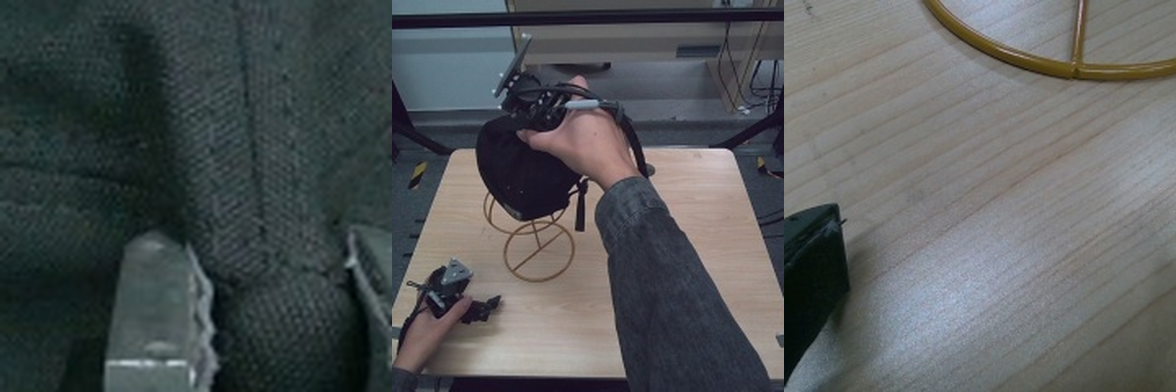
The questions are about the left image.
| the cap at (157, 67) observed depth | 4.3 inches |
| the spot at pixel (254, 328) observed depth | 3.7 inches |
| the spot at pixel (219, 343) observed depth | 3.7 inches |
